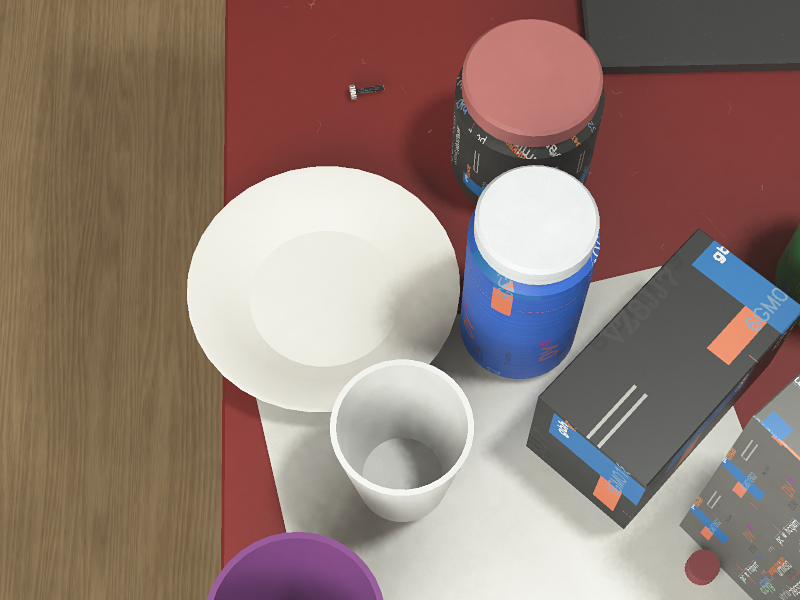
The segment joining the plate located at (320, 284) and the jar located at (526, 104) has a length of 16.1 cm.
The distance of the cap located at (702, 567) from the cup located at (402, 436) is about 17.5 cm.
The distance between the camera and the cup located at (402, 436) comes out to 74.4 cm.
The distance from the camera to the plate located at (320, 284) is 78.6 cm.
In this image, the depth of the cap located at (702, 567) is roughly 70.7 cm.
